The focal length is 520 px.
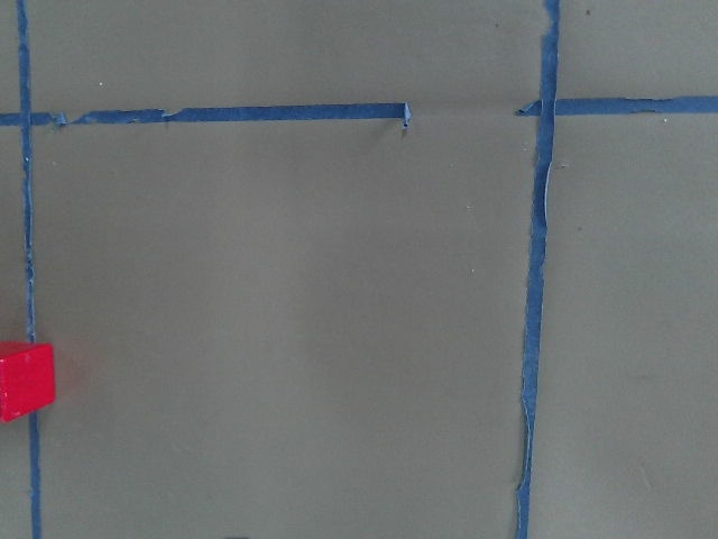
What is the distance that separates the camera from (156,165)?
394mm

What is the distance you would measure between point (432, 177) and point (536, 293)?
0.104 metres

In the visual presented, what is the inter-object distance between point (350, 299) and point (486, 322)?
0.313 feet

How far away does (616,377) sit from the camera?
33.8 centimetres

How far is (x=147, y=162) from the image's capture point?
396mm

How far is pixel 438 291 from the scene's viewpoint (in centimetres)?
35.7

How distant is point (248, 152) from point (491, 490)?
0.969ft

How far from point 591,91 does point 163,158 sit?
0.304m

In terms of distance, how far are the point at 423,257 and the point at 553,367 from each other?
0.113 m

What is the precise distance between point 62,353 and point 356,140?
296 mm

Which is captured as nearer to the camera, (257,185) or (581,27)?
(581,27)

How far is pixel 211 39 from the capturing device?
37.7cm

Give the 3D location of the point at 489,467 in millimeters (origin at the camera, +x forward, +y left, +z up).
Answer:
(360, -90, -139)

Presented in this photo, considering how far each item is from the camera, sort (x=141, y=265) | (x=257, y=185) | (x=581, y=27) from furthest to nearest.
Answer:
(x=141, y=265), (x=257, y=185), (x=581, y=27)

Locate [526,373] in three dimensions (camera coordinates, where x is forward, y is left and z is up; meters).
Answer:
(0.350, -0.112, -0.071)

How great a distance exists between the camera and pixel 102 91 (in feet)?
1.308

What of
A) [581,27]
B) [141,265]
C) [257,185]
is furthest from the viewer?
[141,265]

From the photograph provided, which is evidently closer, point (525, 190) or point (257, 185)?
point (525, 190)

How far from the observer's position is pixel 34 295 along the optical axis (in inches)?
16.78

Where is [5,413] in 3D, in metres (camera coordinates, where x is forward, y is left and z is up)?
(0.384, 0.264, -0.108)

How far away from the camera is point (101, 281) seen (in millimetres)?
412

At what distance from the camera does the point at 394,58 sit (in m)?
0.351

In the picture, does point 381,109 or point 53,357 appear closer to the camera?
point 381,109
